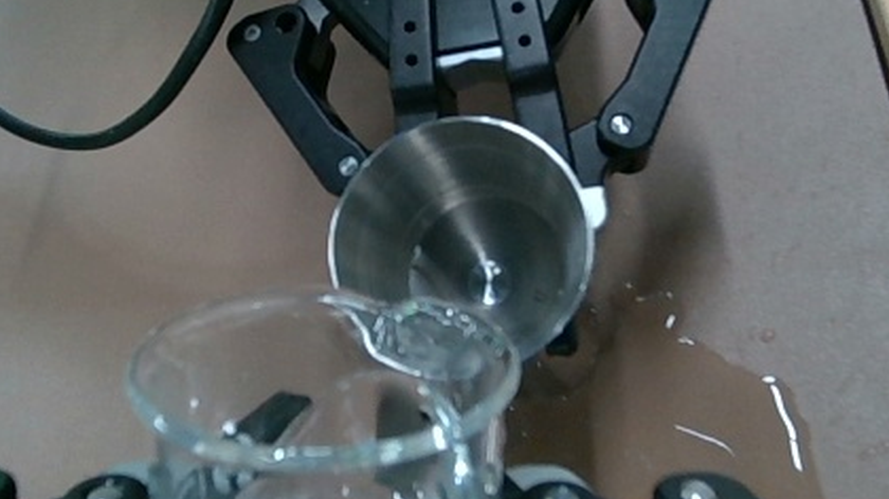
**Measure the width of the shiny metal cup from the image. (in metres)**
0.050

